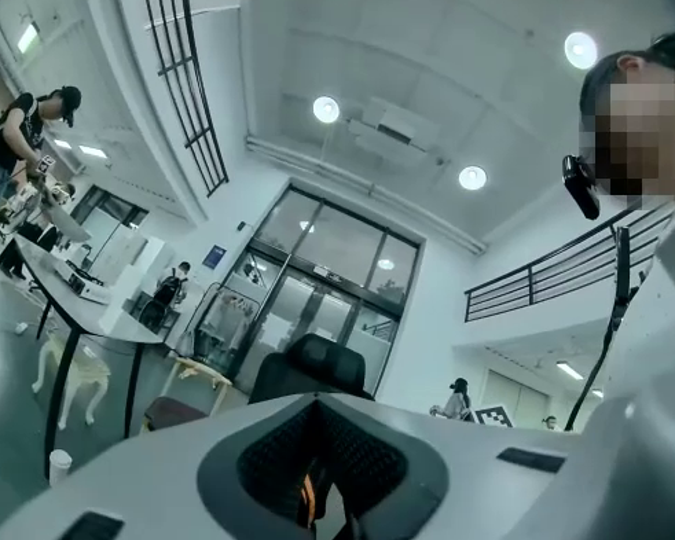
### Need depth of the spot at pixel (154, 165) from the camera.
2.25 metres

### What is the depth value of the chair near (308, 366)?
0.82 metres

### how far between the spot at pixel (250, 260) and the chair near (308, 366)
3.57 metres

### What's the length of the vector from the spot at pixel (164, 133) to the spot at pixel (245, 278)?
2.74 metres

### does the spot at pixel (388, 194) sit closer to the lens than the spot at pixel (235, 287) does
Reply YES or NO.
NO

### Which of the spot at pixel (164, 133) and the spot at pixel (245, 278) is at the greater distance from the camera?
the spot at pixel (245, 278)

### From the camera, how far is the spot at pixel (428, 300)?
4.17 metres

